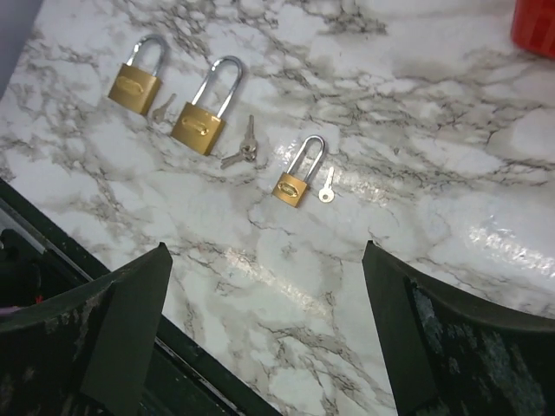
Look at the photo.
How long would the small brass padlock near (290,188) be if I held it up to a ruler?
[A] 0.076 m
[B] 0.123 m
[A] 0.076 m
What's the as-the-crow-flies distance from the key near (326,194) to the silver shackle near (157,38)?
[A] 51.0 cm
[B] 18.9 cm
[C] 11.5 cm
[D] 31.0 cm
[D] 31.0 cm
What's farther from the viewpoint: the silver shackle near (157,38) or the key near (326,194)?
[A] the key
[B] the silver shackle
[B] the silver shackle
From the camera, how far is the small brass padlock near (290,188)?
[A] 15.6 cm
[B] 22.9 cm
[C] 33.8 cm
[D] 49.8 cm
[C] 33.8 cm
